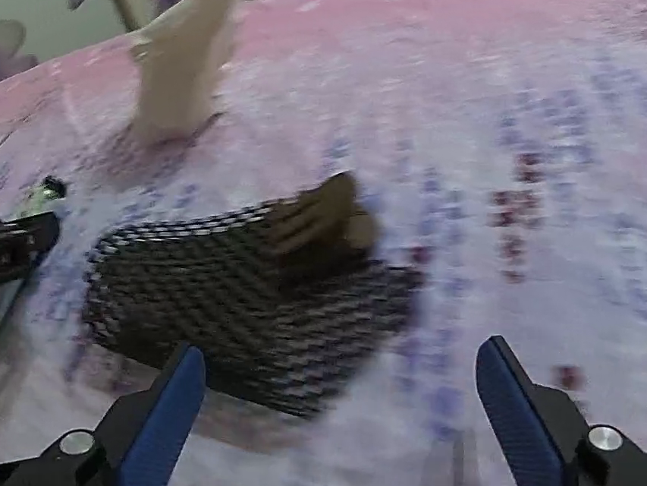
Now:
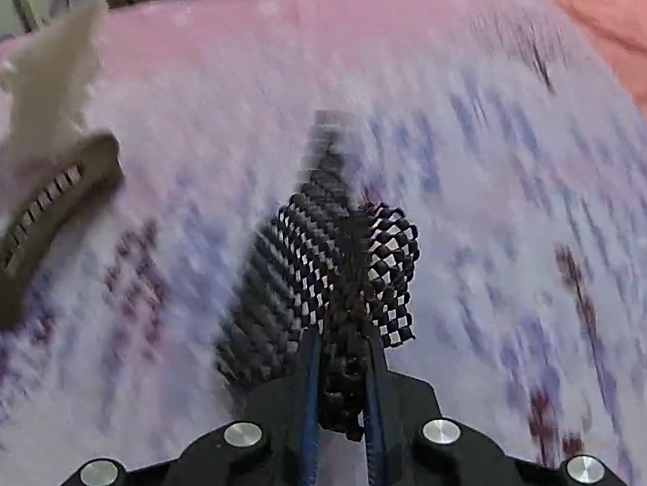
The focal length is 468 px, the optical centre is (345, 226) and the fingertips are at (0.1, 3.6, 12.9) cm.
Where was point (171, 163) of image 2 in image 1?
[317, 135]
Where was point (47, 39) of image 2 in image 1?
[183, 11]
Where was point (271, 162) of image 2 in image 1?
[423, 133]
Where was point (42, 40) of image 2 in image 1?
[176, 13]
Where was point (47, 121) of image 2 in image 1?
[183, 94]
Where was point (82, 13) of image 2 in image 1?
out of view
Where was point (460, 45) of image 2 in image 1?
[590, 27]
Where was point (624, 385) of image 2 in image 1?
out of view
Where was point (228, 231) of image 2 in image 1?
[387, 196]
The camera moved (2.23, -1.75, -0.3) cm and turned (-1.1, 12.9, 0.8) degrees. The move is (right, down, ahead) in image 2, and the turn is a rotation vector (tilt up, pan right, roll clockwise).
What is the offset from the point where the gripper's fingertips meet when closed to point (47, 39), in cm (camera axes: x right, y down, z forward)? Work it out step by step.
In image 1: (183, 11)
Lens distortion: too large to triangulate
Estimated depth ≈ 19.2 cm
Right of the camera ≈ -15.4 cm
Down from the camera ≈ -9.6 cm
Offset = (right, down, depth) − fingertips = (-15.4, -9.6, 19.2) − (0.1, 3.6, 12.9) = (-15.5, -13.2, 6.3) cm
Is that point where the fingertips would close? no
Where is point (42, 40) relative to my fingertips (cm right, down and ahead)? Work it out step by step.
In image 1: (176, 13)
Lens distortion: too large to triangulate
Estimated depth ≈ 19.4 cm
Right of the camera ≈ -16.0 cm
Down from the camera ≈ -9.8 cm
Offset = (right, down, depth) − fingertips = (-16.0, -9.8, 19.4) − (0.1, 3.6, 12.9) = (-16.1, -13.4, 6.5) cm
Is that point where the fingertips would close? no
